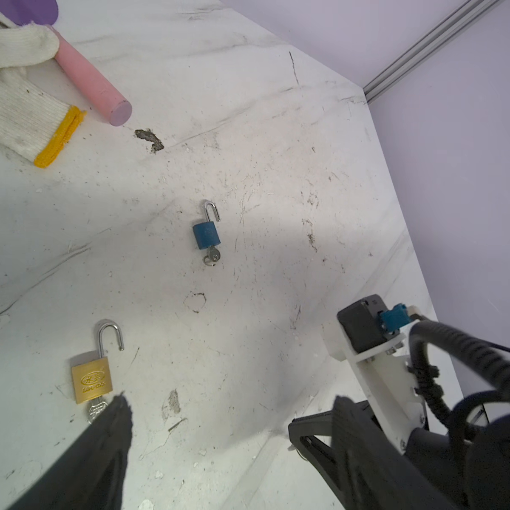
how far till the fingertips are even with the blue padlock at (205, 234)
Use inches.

8.6 in.

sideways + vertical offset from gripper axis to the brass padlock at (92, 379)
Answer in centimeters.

10.3 cm left, 8.5 cm down.

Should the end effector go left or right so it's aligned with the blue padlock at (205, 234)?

Left.

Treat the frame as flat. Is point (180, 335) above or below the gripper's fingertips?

Above.

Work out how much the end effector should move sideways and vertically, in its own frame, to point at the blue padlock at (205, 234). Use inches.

1.1 in left, 1.3 in down.

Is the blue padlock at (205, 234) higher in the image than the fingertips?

Yes.

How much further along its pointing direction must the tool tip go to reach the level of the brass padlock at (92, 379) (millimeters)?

88 mm.

